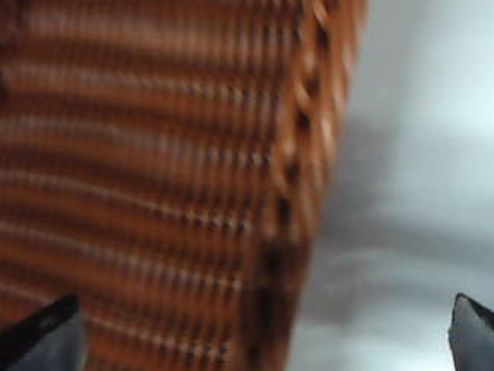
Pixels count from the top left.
forward end effector travel left to the brown wicker basket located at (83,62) (centimetres): 15.0
finger alignment to the brown wicker basket (centimetres): left: 7.2, then up: 2.0
